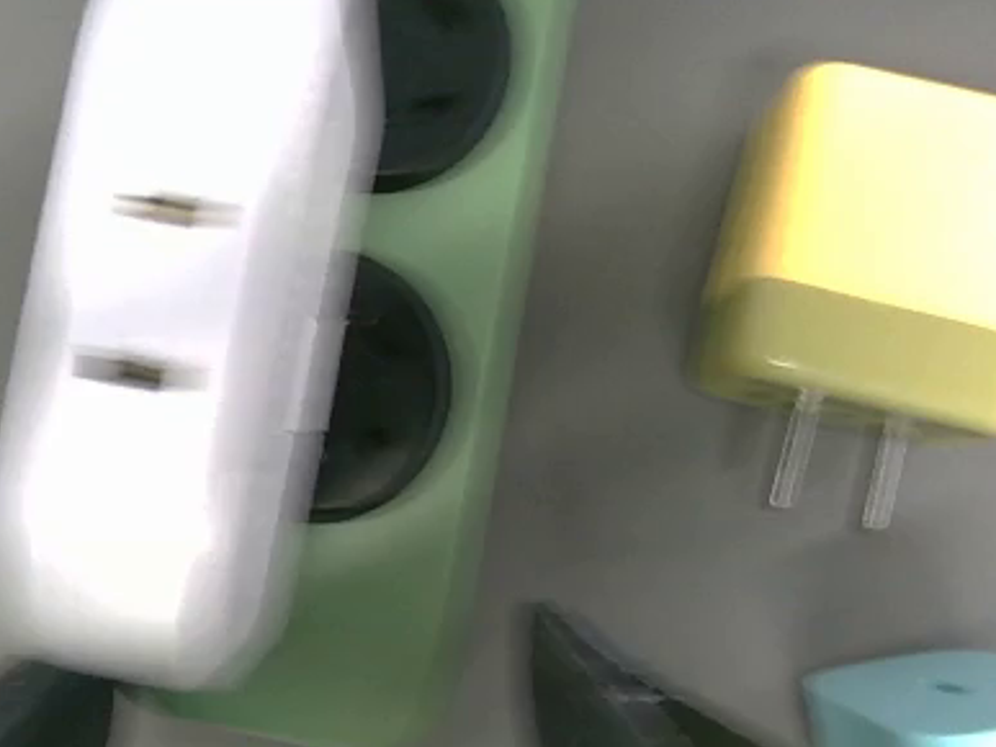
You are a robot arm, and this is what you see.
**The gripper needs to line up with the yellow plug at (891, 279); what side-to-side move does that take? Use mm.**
right: 76 mm

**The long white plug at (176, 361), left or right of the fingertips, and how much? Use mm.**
left: 10 mm

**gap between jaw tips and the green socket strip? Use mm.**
16 mm

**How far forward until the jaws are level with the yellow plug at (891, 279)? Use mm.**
26 mm

